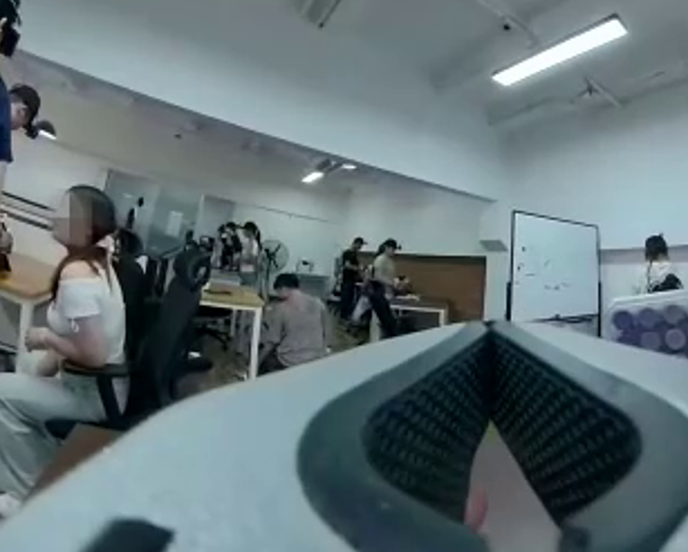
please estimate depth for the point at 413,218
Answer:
Approx. 5.70 meters
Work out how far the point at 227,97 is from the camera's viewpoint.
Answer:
Approx. 2.71 meters
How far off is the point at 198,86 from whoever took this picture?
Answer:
Approx. 2.62 meters
